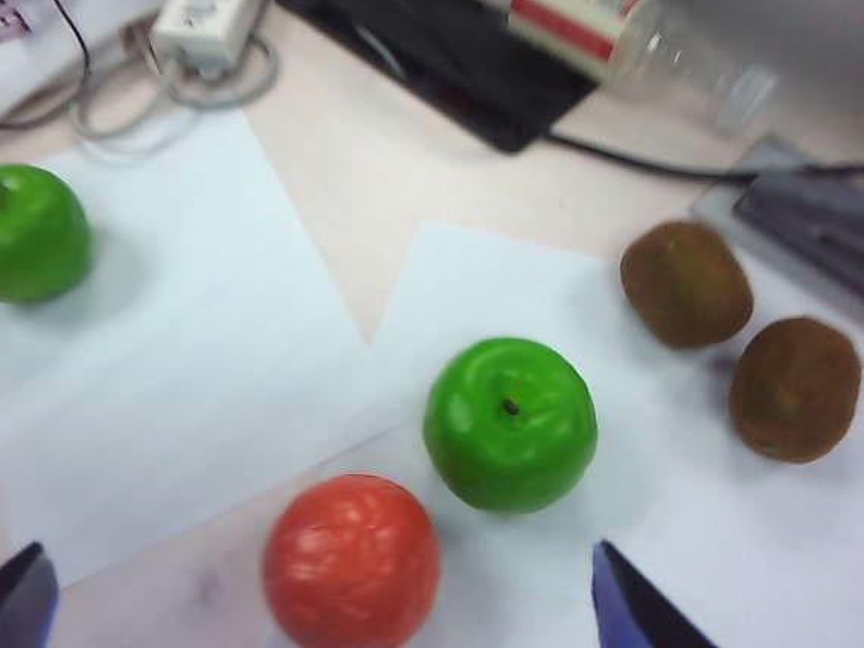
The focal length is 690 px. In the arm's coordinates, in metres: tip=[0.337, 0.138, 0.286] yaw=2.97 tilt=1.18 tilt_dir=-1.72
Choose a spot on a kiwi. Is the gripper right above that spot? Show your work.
Kiwi: at (797, 372)
Spot straight below the gripper: below the picture
Offset right in the picture ≈ 0.188 m
Offset up in the picture ≈ 0.134 m
Picture right, in the arm's axes = (cos(yaw), sin(yaw)) = (cos(2.97), sin(2.97)) = (-0.985, 0.171)
Picture up, in the arm's axes = (-sin(yaw), cos(yaw)) = (-0.171, -0.985)
Move = offset right × picture right + offset up × picture up = 0.188 × (-0.985, 0.171) + 0.134 × (-0.171, -0.985) = (-0.208, -0.100) m
New position = tip + move = (0.337, 0.138) + (-0.208, -0.100) = (0.129, 0.038) m
Distance to move = √((-0.208)² + (-0.100)²) = 0.231 m
Lined up (within 0.02 m)? 0.231 ≥ 0.02, so no
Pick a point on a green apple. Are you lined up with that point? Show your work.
Green apple: at (12, 227)
Spot straight below the gripper: below the picture
Offset right in the picture ≈ -0.209 m
Offset up in the picture ≈ 0.217 m
Picture right, in the arm's axes = (cos(yaw), sin(yaw)) = (cos(2.97), sin(2.97)) = (-0.985, 0.171)
Picture up, in the arm's axes = (-sin(yaw), cos(yaw)) = (-0.171, -0.985)
Move = offset right × picture right + offset up × picture up = -0.209 × (-0.985, 0.171) + 0.217 × (-0.171, -0.985) = (0.169, -0.249) m
New position = tip + move = (0.337, 0.138) + (0.169, -0.249) = (0.506, -0.111) m
Distance to move = √(0.169² + (-0.249)²) = 0.301 m
Lined up (within 0.02 m)? 0.301 ≥ 0.02, so no
